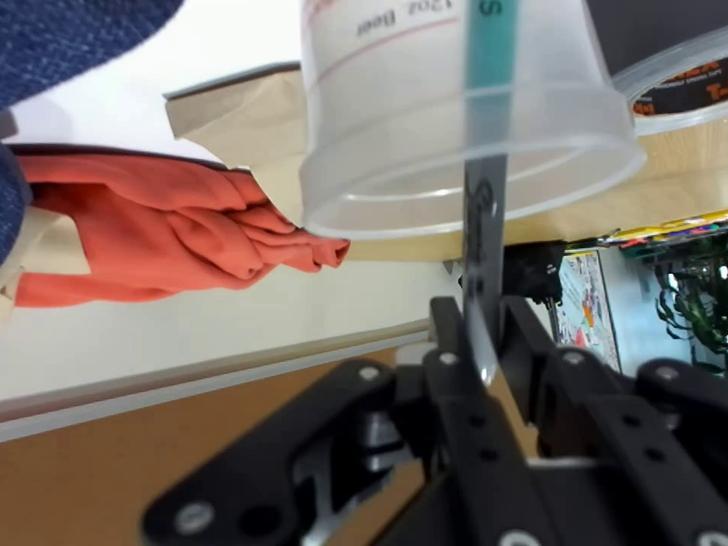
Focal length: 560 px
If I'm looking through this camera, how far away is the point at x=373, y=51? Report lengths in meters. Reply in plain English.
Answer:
The depth of the point at x=373, y=51 is 0.129 meters.
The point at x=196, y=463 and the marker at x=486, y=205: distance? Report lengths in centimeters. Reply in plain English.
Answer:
The direct distance between the point at x=196, y=463 and the marker at x=486, y=205 works out to 74.4 centimeters.
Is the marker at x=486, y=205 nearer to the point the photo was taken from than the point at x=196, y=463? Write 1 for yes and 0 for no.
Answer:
1
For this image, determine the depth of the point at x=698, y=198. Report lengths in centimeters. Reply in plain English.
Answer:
The distance between the lens and the point at x=698, y=198 is 106.2 centimeters.
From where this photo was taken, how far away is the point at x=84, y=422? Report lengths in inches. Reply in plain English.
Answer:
Along the camera's viewing axis, the point at x=84, y=422 is 26.1 inches out.
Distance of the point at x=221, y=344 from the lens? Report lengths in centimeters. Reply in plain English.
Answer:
The camera is separated from the point at x=221, y=344 by 86.6 centimeters.
